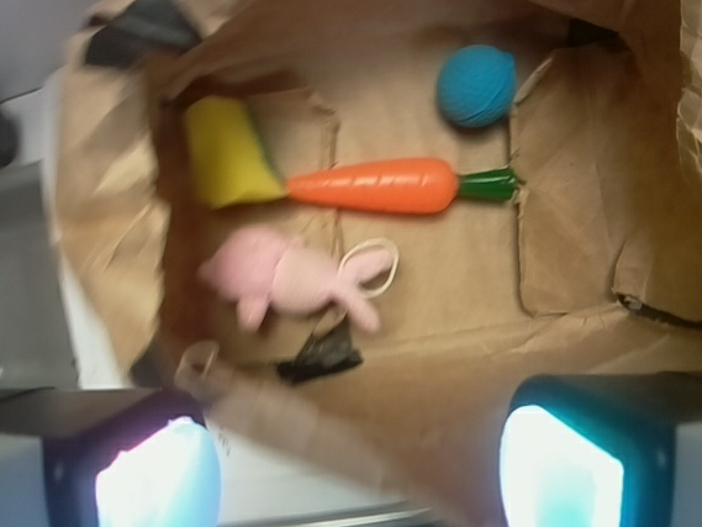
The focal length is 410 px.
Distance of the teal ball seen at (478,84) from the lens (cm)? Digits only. 20.1
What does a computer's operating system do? It manages the computer's hardware and lets other programs run.
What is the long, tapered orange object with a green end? It is a toy carrot.
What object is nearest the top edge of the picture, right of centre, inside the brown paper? A blue ball
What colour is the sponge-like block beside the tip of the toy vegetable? Yellow and green
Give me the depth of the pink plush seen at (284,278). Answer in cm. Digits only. 19.6
